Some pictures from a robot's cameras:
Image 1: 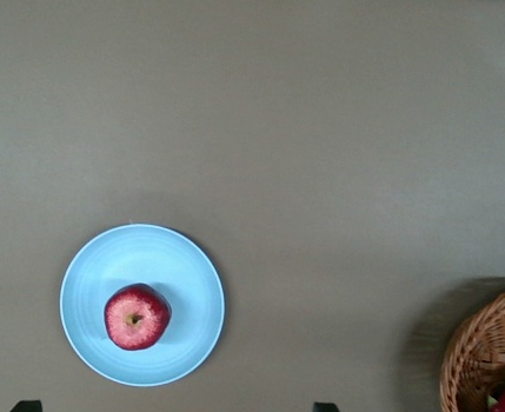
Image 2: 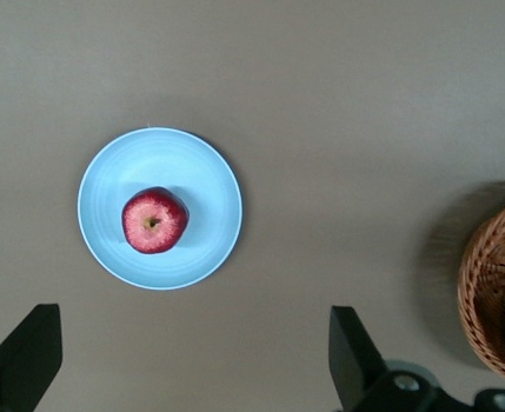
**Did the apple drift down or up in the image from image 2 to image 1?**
Down

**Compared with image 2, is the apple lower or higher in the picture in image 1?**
Lower

